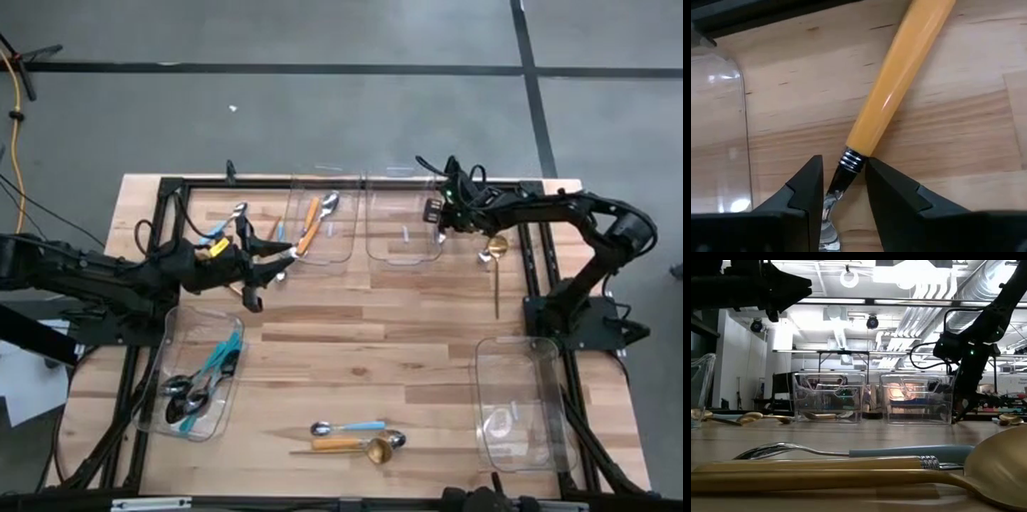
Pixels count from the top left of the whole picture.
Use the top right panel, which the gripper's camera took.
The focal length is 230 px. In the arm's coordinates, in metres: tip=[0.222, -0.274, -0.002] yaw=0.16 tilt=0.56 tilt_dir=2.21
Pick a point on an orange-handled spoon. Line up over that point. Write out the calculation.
Orange-handled spoon: at (897, 83)
Where the gripper would land: (850, 163)
Gap right in the picture ≈ 0.024 m
Gap up in the picture ≈ 0.037 m
Picture right, in the arm's axes = (cos(yaw), sin(yaw)) = (cos(0.16), sin(0.16)) = (0.987, 0.159)
Picture up, in the arm's axes = (-sin(yaw), cos(yaw)) = (-0.159, 0.987)
Move = gap right × picture right + gap up × picture up = 0.024 × (0.987, 0.159) + 0.037 × (-0.159, 0.987) = (0.018, 0.040) m
Goal = tip + move = (0.222, -0.274) + (0.018, 0.040) = (0.240, -0.234) m
Length of the move = √(0.018² + 0.040²) = 0.044 m
Already lined up (within 0.02 m)? 0.044 ≥ 0.02, so no
